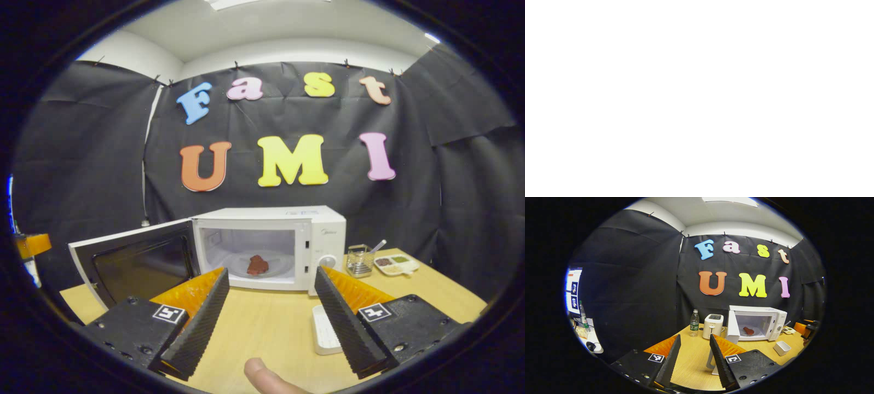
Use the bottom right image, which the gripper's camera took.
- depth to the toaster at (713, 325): 49.5 cm
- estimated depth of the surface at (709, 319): 52.7 cm
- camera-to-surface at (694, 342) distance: 46.3 cm
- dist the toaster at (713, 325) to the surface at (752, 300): 58.2 cm
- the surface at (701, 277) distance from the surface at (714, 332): 66.6 cm
